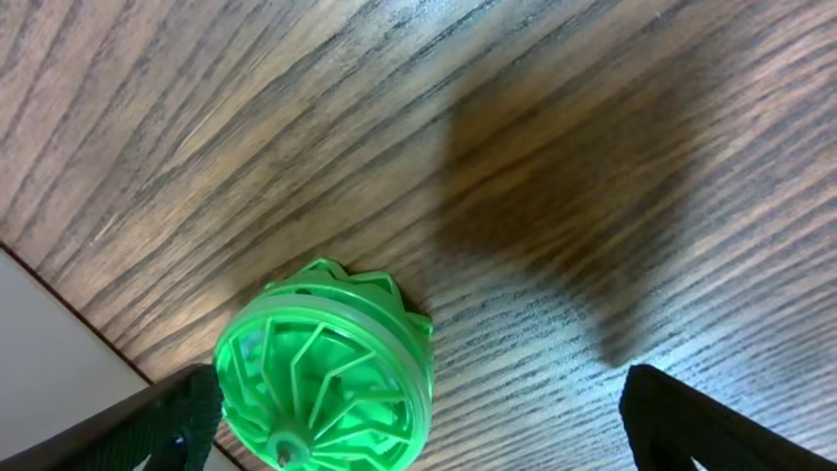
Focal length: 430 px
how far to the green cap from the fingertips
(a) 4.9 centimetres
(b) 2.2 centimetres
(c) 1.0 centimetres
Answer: b
